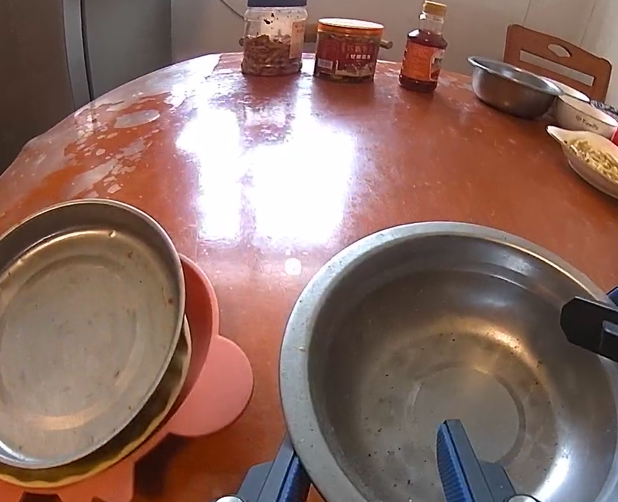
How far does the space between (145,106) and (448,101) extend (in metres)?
0.446

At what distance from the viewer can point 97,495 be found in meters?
0.114

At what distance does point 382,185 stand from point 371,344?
0.685 feet

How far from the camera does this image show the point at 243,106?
18.79 inches

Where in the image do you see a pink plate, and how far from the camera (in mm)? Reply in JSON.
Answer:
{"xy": [206, 375], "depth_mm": 156}

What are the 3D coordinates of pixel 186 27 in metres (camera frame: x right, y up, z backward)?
(-0.487, 0.851, -1.251)

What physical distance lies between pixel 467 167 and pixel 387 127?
0.110m

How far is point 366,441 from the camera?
0.132 meters

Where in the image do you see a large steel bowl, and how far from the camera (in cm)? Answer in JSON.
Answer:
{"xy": [466, 356], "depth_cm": 16.0}

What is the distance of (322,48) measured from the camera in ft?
1.839

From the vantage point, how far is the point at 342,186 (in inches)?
12.92

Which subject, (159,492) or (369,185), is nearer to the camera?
(159,492)

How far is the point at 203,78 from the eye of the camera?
59.1cm

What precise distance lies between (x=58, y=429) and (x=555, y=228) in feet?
1.291

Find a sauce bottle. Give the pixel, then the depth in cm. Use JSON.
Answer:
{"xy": [421, 47], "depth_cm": 53.0}

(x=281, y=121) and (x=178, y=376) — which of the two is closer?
(x=178, y=376)

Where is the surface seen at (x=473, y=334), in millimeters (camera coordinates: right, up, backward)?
(75, -37, -164)

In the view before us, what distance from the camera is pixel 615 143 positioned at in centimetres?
45.6

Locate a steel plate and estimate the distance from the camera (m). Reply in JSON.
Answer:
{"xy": [64, 323], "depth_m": 0.172}

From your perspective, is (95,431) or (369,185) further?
(369,185)

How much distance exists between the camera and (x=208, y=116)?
0.452 metres

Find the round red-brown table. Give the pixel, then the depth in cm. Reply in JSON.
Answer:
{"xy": [281, 153], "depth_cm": 37.3}
